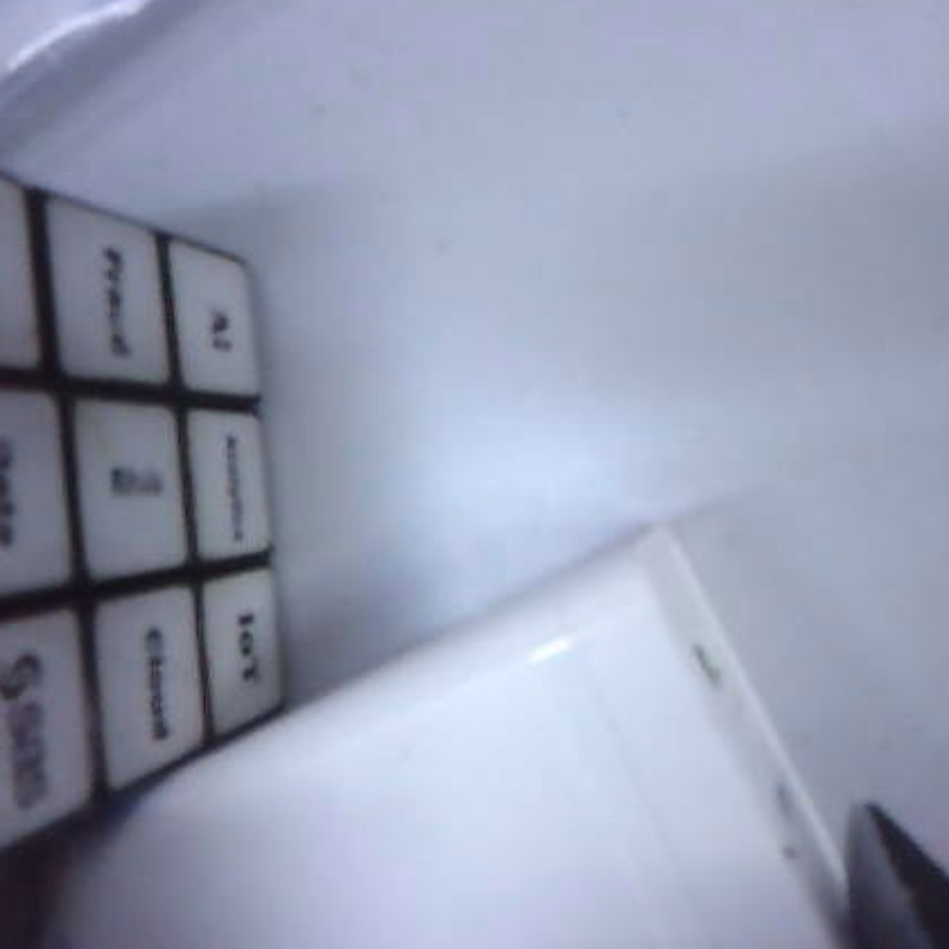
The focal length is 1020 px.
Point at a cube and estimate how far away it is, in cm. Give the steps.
Location: (50, 495)
Endpoints: (42, 193), (42, 830)
Size in pixels = 830 - 193 = 637 px
Physical size ≈ 5.6 cm
Depth = focal length * physical size / size in pixels = 1020 * 5.6 / 637 = 9.0 cm
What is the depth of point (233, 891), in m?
0.085
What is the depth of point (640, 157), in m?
0.120
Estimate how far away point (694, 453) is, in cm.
11.9
